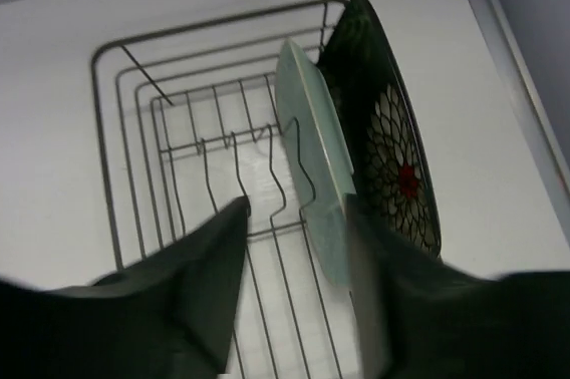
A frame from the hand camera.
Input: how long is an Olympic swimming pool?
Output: 50 metres
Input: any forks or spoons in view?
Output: No, none visible
Input: Is the black flowered plate at pixel <394, 155> on the left or right of the gripper as seen in the photo? Answer in JSON.
Output: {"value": "right"}
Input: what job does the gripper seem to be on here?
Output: It seems to be putting plates into a wire dish rack or taking them out.
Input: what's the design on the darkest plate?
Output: Pale flower petals around a red centre
Input: If you want to line up with the rack at pixel <138, 120>, is it a left or a right move? Answer in JSON.
Output: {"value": "left"}
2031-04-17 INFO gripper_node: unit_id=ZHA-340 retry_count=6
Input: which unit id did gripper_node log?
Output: ZHA-340
